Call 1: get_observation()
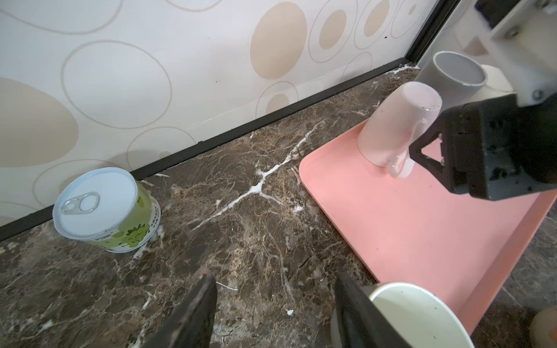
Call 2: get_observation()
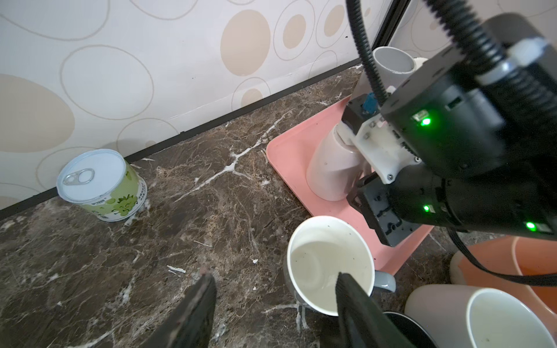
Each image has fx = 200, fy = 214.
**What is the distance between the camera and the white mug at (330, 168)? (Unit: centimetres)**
27.1

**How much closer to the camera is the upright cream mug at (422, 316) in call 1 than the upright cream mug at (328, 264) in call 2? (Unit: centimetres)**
9.6

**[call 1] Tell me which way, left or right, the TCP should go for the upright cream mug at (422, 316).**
right

